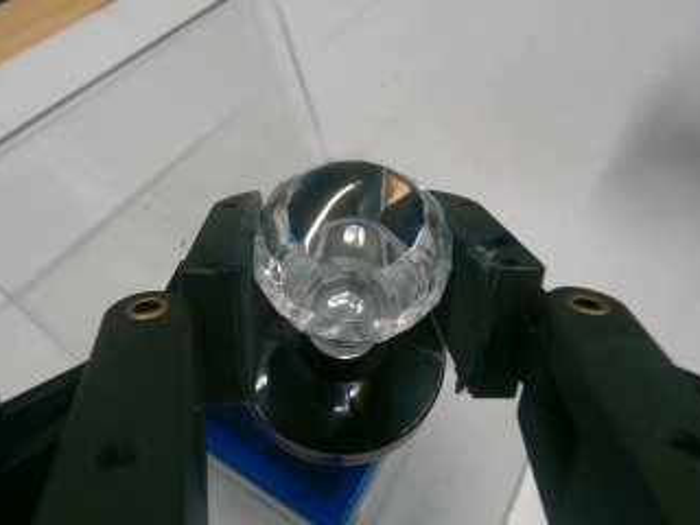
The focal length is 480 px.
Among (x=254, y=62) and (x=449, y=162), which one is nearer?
(x=449, y=162)

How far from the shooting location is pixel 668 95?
12.31 inches

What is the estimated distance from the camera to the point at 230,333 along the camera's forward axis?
3.12 inches

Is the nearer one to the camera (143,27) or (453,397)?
(453,397)

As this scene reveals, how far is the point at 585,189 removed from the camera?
255mm

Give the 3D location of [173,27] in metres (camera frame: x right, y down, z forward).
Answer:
(-0.119, -0.158, 0.312)

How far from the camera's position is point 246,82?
0.932 ft

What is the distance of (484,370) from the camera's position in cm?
8.3

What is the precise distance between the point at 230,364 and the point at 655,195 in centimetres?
25.8

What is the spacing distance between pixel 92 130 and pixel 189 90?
2.35 inches

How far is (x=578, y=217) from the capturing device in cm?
24.3

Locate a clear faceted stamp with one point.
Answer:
(353, 257)

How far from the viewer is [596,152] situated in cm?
27.4

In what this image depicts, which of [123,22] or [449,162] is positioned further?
[123,22]

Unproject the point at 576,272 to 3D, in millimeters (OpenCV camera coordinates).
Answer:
(103, 5, 223)

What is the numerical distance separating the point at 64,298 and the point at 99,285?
0.047 ft

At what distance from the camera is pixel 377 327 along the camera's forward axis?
8.2cm

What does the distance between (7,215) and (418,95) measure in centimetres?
23.1
